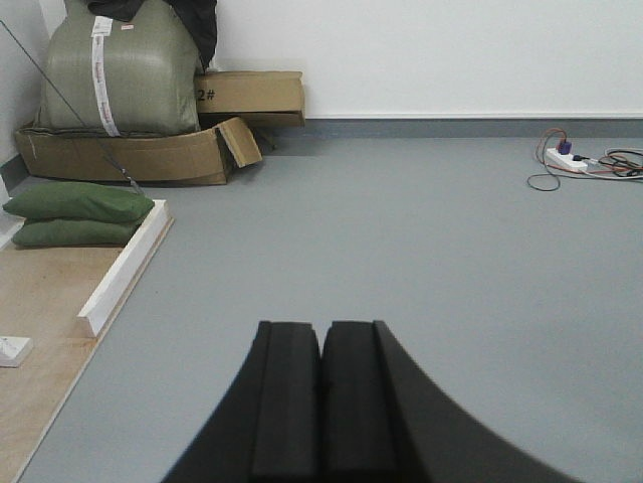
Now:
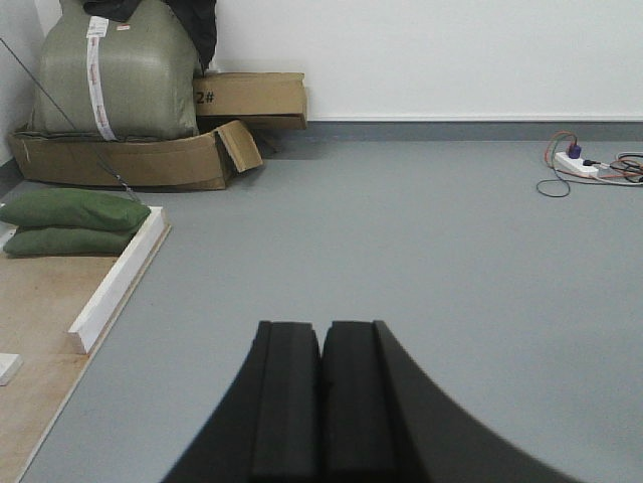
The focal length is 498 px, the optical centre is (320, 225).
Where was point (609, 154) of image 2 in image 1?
[598, 150]
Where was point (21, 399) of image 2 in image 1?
[33, 379]
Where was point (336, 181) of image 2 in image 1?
[333, 176]
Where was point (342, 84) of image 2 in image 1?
[339, 82]
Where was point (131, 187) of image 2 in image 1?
[135, 181]
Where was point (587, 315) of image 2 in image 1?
[573, 300]
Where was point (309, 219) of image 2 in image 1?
[308, 212]
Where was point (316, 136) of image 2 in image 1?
[314, 133]
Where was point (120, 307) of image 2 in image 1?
[126, 294]
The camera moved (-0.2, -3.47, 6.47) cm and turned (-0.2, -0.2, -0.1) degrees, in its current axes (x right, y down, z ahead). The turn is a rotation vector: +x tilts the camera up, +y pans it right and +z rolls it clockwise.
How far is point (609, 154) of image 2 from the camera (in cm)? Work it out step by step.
In image 1: (598, 150)
Lens distortion: small
Corrected for the turn = (598, 150) rotated by (0.2, 0.2, 0.1) degrees = (601, 149)
Disparity in x = 601 - 609 = -8 px, too small to triangulate
Depth: about 235.9 cm
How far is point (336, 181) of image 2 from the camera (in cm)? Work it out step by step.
In image 1: (333, 176)
Lens distortion: small
Corrected for the turn = (333, 176) rotated by (0.2, 0.2, 0.1) degrees = (335, 174)
Disparity in y = 174 - 181 = -7 px, too small to triangulate
Depth: about 219.7 cm
